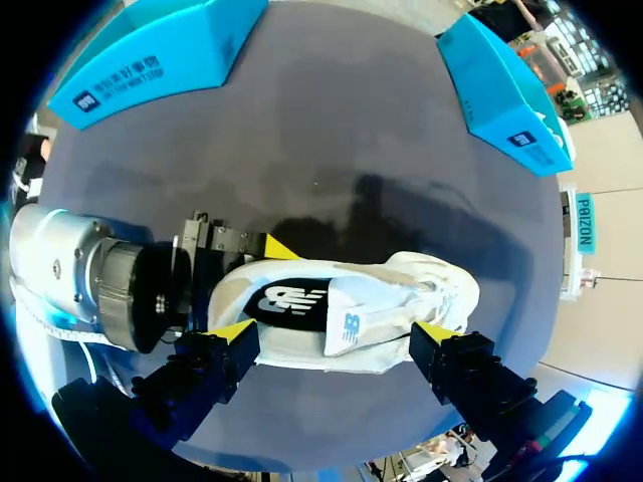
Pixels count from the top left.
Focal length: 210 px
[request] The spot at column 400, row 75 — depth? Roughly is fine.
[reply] about 26 centimetres
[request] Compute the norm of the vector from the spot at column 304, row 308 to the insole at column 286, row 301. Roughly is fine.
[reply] about 2 centimetres
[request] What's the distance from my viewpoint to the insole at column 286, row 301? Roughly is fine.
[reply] about 18 centimetres
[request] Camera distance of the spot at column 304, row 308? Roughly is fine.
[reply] about 19 centimetres
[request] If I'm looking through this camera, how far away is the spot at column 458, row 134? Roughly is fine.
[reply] about 28 centimetres
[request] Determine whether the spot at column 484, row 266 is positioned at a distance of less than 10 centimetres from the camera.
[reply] no
